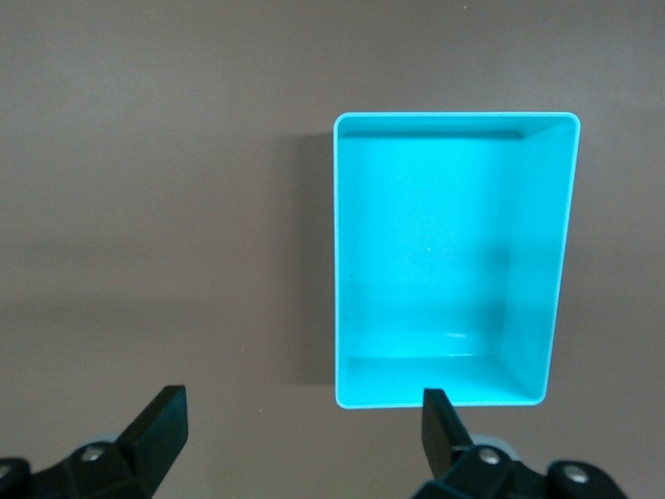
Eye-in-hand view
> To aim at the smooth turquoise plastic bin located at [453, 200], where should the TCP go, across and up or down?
Right 161 millimetres, up 83 millimetres
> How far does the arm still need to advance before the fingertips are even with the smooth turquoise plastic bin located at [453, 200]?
345 millimetres
